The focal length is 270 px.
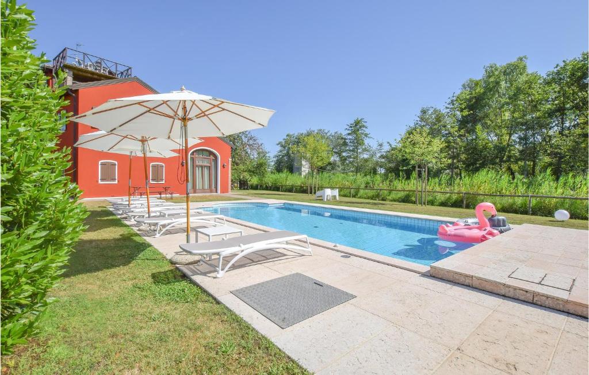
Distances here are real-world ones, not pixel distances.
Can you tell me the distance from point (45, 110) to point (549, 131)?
29.9m

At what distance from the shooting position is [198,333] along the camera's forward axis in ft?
7.89

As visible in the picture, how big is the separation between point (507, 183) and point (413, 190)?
439 centimetres

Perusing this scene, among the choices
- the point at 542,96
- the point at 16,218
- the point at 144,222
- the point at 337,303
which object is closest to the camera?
the point at 16,218

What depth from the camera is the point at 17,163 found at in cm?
178

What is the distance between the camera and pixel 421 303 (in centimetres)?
300

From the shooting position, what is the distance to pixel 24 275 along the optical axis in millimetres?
1754

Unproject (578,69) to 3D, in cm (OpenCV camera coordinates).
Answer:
(1991, -825, 1861)

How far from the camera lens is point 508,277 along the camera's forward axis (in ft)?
11.2

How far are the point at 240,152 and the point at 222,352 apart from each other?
34085 mm

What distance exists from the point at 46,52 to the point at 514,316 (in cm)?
498

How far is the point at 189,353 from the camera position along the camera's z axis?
2137 mm

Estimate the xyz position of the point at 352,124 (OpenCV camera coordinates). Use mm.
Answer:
(8021, -8693, 36531)

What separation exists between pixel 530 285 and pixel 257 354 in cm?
329

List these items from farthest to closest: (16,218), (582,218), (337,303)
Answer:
(582,218) → (337,303) → (16,218)

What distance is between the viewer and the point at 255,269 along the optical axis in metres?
4.15

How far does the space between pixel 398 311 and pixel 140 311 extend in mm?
2735

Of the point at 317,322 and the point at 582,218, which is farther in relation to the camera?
the point at 582,218

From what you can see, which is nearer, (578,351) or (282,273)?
(578,351)

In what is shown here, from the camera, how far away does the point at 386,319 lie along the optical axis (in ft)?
8.73

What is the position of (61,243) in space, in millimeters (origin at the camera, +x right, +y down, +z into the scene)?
(-1953, 467, 2227)

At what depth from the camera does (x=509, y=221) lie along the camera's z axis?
9109mm

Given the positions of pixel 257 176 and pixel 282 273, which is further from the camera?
pixel 257 176
